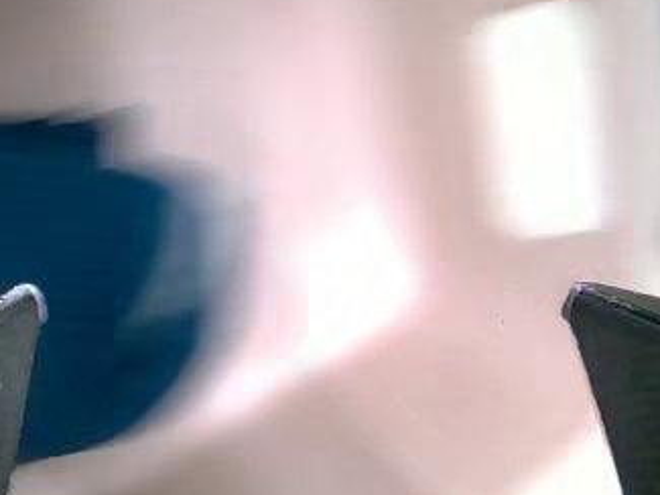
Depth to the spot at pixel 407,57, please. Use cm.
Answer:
I'd estimate 25.8 centimeters.
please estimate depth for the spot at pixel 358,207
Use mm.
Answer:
Maybe 274 millimeters.
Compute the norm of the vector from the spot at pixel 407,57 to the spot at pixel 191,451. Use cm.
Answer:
Best guess: 14.2 centimeters.
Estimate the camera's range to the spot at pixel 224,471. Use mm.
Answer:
Looks like 231 millimeters.
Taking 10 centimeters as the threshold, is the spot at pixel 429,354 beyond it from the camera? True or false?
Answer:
true
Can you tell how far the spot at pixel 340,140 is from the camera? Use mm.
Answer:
Roughly 262 millimeters.
